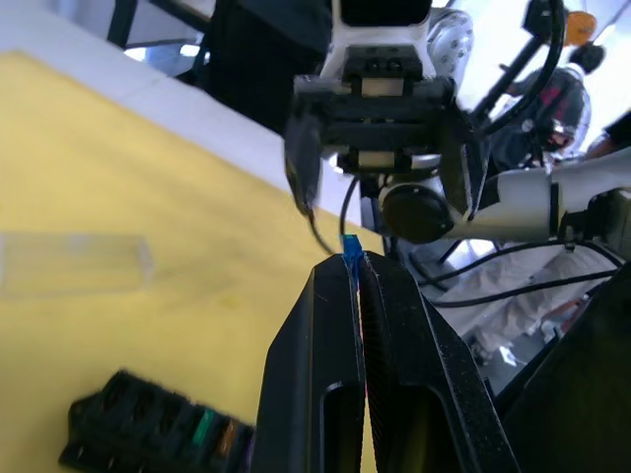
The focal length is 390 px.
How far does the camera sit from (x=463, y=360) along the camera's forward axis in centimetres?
6.3

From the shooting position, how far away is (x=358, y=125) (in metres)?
0.185

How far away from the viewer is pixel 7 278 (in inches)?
9.50

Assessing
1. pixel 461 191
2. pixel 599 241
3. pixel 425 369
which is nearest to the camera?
pixel 425 369

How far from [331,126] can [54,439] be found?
0.683ft

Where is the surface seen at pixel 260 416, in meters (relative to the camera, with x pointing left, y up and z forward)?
(0.008, -0.027, 0.057)

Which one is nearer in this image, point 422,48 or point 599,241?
point 422,48

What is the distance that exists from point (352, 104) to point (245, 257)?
225 millimetres

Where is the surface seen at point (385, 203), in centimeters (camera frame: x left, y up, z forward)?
(-5.3, 2.4, 30.0)

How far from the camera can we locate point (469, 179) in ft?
0.513

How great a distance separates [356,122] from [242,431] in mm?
174

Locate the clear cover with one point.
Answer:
(74, 263)

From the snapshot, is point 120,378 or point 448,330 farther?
point 120,378

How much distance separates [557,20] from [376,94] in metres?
0.088

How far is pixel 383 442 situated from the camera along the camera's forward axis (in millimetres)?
64

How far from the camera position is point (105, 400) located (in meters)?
0.195

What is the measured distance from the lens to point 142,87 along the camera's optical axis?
0.564 m

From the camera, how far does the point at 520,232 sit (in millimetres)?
345
